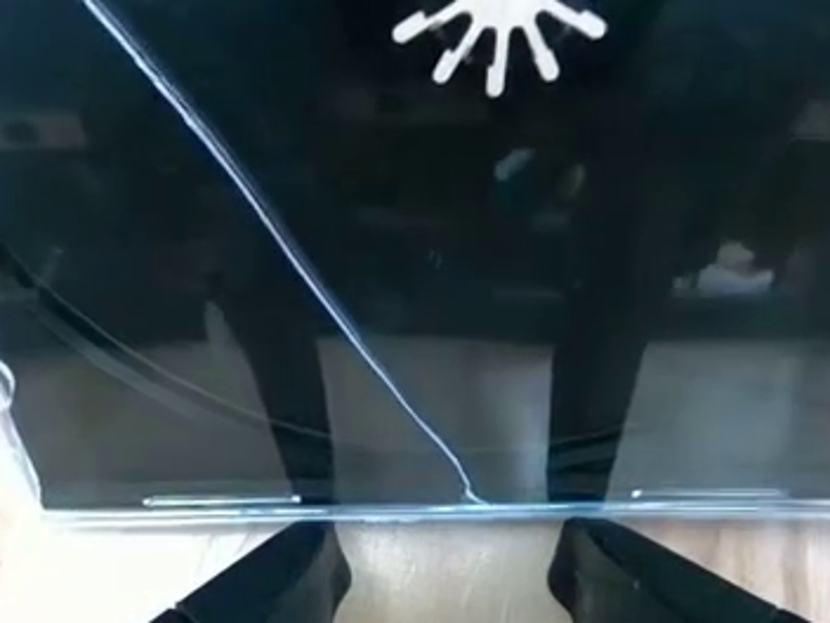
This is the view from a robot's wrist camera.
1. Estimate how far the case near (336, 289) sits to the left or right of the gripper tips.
Left: 15 millimetres.
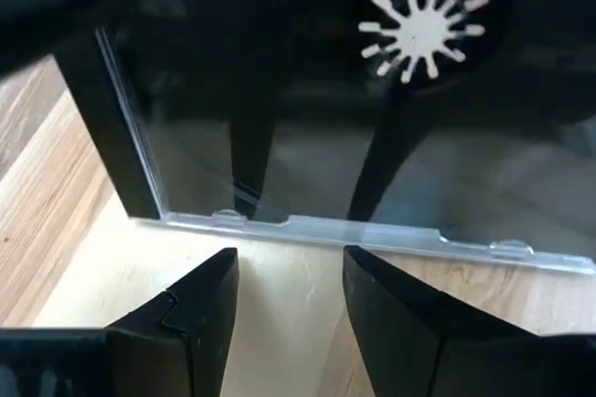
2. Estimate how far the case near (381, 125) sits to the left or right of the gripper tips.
Right: 16 millimetres.
